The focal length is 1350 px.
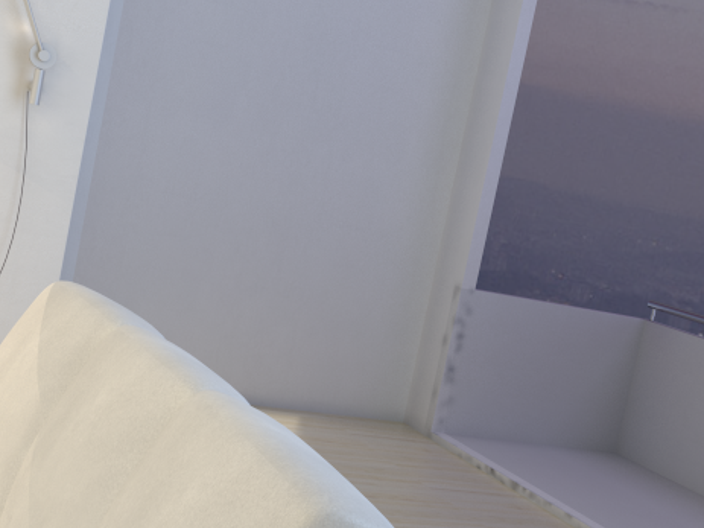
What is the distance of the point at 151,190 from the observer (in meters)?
6.38

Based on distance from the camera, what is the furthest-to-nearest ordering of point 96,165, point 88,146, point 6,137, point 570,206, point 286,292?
point 570,206 → point 286,292 → point 96,165 → point 88,146 → point 6,137

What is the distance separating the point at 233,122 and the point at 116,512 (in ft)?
14.6

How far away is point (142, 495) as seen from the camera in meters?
2.09

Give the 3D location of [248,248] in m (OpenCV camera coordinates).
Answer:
(-0.49, -0.07, 6.59)

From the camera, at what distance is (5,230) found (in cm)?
430

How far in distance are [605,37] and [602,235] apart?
57.1 inches

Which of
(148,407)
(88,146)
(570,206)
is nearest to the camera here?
(148,407)

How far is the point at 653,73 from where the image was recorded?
9693 mm

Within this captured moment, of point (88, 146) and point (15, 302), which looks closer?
point (15, 302)

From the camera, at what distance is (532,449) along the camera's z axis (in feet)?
22.2

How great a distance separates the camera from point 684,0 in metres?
9.61

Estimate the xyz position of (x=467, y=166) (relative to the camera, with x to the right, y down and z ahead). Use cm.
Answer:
(58, -49, 682)

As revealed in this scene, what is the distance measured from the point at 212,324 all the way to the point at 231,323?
0.10 meters

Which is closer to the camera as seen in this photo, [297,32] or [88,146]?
[88,146]

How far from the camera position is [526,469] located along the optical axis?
6.24 meters

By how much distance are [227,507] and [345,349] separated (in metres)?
5.01

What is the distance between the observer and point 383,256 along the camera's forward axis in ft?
22.5

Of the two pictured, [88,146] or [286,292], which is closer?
[88,146]

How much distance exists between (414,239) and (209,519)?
509 centimetres

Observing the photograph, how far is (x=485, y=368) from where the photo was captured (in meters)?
6.79

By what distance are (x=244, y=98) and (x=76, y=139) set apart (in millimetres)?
2205

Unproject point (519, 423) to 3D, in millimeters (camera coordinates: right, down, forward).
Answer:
(863, 826, 6914)
